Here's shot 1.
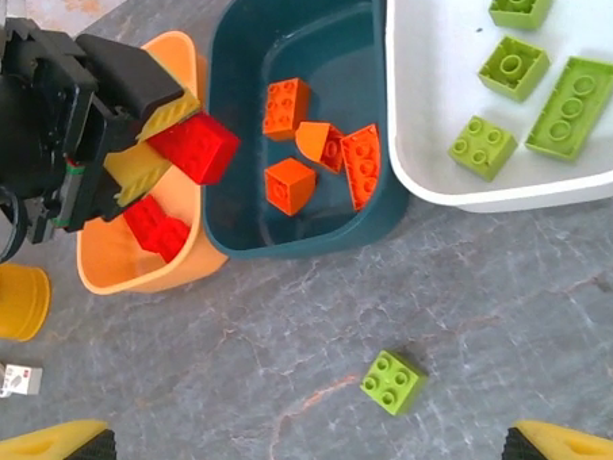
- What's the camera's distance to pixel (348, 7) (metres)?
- around 0.47 m
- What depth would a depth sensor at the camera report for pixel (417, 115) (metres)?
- around 0.38 m
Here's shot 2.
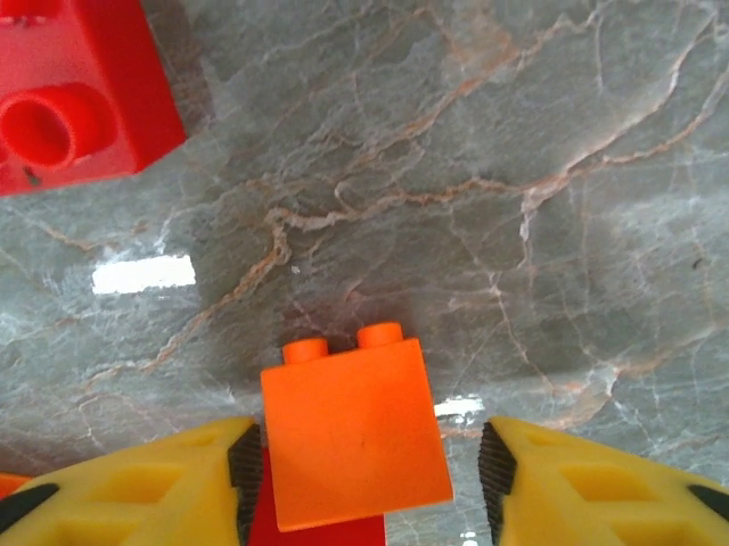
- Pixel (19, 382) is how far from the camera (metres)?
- around 0.10 m
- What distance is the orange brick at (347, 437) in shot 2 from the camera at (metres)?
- around 0.08 m
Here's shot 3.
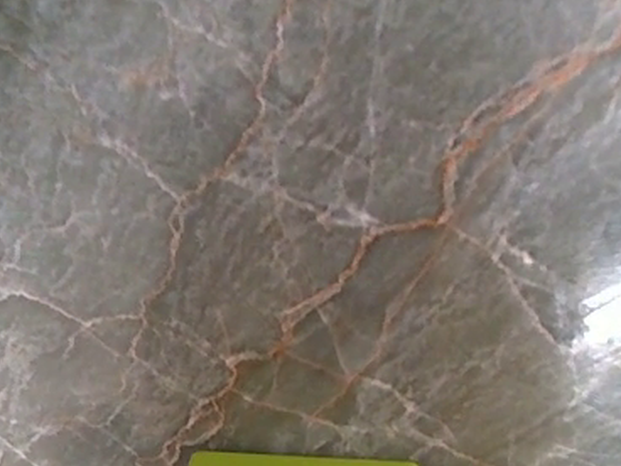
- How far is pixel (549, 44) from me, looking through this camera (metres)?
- around 0.07 m
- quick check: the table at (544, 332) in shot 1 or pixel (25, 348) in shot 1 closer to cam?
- the table at (544, 332) in shot 1
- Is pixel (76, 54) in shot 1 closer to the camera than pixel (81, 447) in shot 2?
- no
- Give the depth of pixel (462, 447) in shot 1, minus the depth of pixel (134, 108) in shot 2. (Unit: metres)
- 0.27 m
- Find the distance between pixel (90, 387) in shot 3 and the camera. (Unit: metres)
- around 0.09 m
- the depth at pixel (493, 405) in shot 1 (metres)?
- around 0.33 m
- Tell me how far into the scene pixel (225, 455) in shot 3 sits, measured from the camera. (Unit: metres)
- around 0.09 m
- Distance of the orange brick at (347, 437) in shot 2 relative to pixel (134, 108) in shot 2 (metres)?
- around 0.06 m
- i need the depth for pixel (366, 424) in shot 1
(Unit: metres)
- around 0.37 m
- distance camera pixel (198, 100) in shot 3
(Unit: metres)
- around 0.08 m
